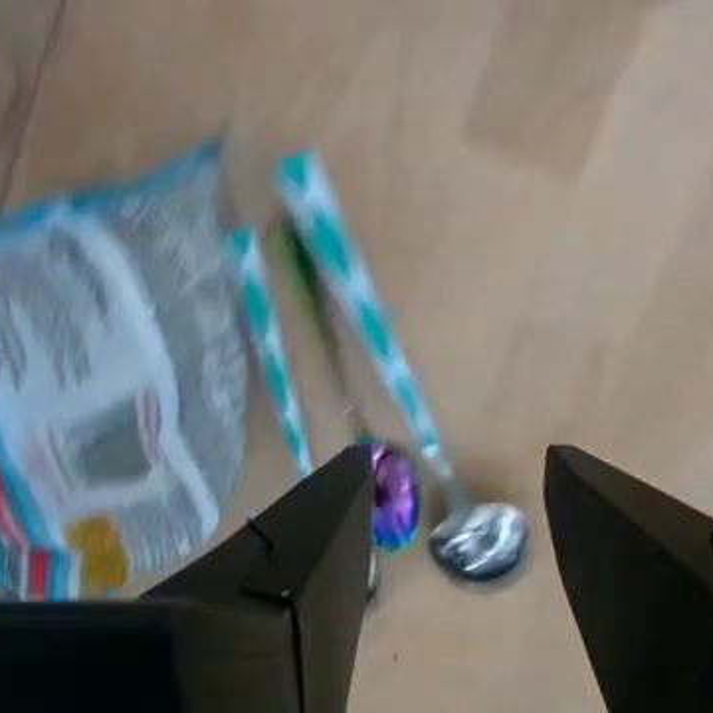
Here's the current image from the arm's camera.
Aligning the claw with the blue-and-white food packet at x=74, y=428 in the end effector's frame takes 9.9 cm left and 2.4 cm down.
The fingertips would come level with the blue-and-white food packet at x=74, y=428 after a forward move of 6.2 cm.
